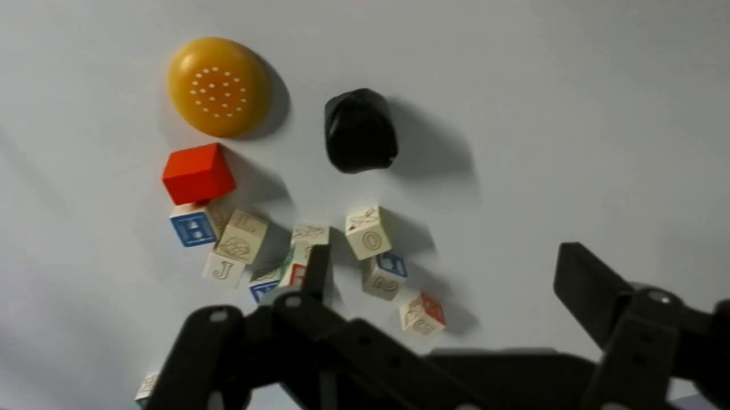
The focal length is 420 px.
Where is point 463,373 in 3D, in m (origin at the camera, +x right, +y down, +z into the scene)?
(0.020, 0.035, 0.089)

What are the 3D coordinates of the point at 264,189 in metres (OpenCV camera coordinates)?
(-0.087, -0.015, 0.349)

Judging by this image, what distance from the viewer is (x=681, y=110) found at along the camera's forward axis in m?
0.33

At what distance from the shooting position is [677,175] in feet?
1.19

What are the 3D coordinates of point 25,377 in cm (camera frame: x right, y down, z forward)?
(-36.8, 18.2, 45.0)

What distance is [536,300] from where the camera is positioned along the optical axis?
0.43 metres

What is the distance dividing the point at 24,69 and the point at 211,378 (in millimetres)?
322

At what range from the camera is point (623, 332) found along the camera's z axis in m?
0.09

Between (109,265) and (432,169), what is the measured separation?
0.992 ft

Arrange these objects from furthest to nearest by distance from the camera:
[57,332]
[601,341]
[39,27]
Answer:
1. [57,332]
2. [39,27]
3. [601,341]

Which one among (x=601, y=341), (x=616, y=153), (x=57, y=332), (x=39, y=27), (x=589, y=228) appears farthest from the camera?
(x=57, y=332)

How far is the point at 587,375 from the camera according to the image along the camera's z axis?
0.290ft

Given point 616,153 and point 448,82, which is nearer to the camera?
point 448,82

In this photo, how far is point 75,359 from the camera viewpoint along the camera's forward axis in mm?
438

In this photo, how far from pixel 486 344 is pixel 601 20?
33.1 cm

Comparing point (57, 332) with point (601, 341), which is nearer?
point (601, 341)

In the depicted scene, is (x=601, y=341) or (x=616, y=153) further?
(x=616, y=153)

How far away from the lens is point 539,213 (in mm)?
376

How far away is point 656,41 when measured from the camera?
305mm

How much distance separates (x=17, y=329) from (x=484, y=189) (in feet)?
1.54

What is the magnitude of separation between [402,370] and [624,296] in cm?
7.9

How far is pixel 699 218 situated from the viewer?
0.39 metres

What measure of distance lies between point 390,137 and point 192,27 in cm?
15.4
